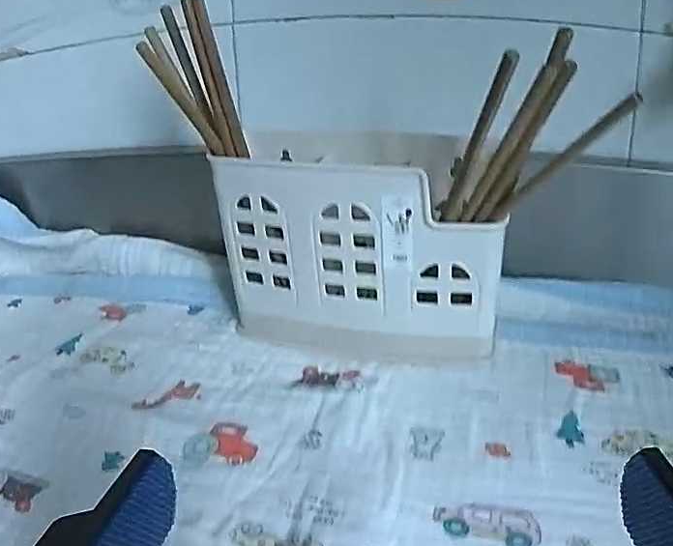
Not the pixel distance, the real one: how far is the cloth at 396,506 from the white tiled wall at 445,71? Tell me briefly. -> About 328 mm.
Not the pixel distance, the real one: how far is pixel 611,210 from the bench at 654,369? Tell me briefly. -> About 137 mm.
Not the pixel distance, the real one: how far is the white holder at 363,255 from pixel 505,330? Tell me briefly. -> About 134 mm.
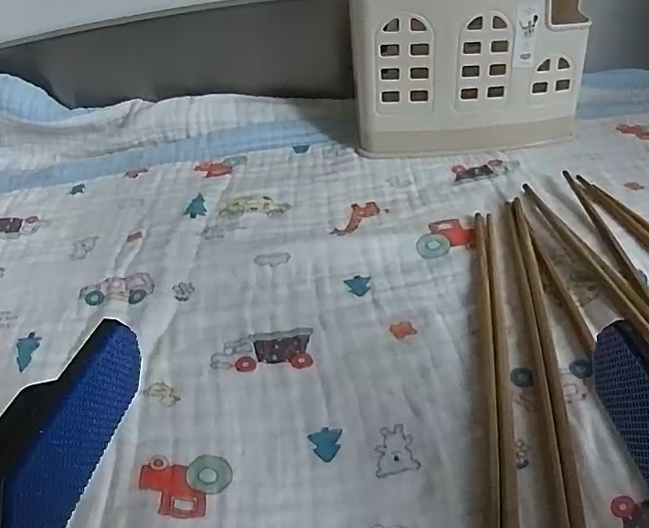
Not the pixel distance, the real one: how far is pixel 377,499 from pixel 350,204? Tell me briefly. -> About 225 mm.
Not the pixel distance, the real one: how far is pixel 441,364 from pixel 75,453? Tell me briefly. -> About 225 mm.
Not the pixel distance, the real one: how far is pixel 590,391 from pixel 475,89? Tell me briefly. -> About 252 mm.
